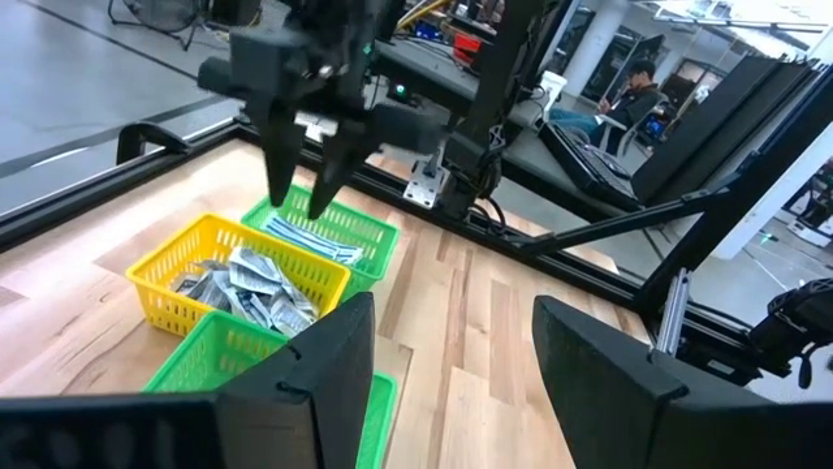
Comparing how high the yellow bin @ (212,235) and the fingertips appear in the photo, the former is higher.
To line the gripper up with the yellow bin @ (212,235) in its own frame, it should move 21.4 cm to the left and 8.2 cm down.
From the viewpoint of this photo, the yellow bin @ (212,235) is 41.0 cm away.
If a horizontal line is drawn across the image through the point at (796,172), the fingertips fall below it.
